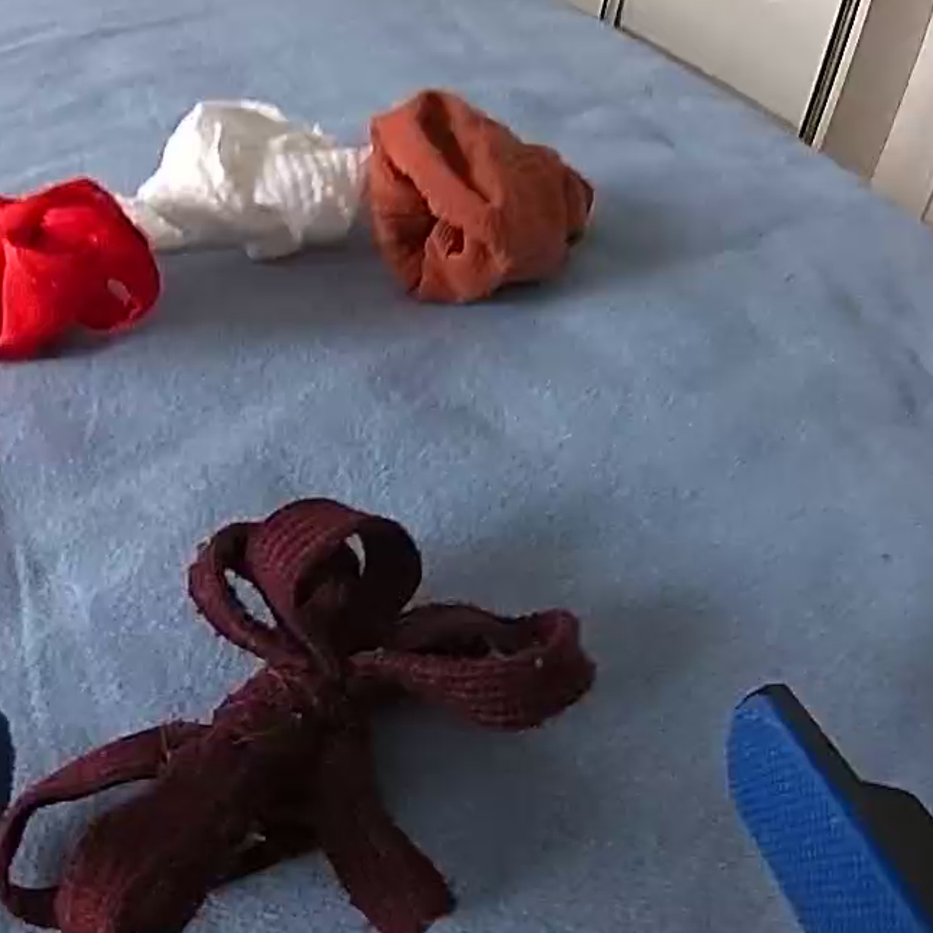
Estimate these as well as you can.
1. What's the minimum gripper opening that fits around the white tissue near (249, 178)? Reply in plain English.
The estimated width of the white tissue near (249, 178) is 5.7 cm.
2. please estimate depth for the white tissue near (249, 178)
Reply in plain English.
The white tissue near (249, 178) lies at roughly 22.9 cm from the camera.
